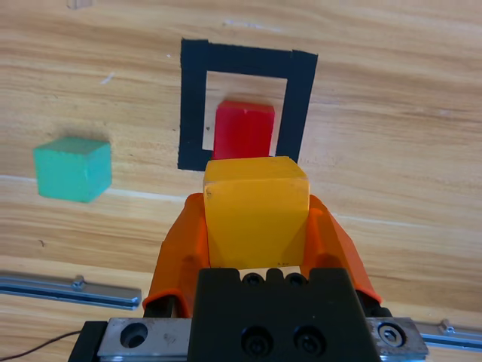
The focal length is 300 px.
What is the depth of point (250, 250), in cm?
12.3
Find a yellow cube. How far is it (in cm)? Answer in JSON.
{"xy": [257, 197], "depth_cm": 11.4}
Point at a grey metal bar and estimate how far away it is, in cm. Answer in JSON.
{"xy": [76, 290], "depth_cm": 30.3}
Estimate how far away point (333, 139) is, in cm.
24.2
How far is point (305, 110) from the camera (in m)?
0.234
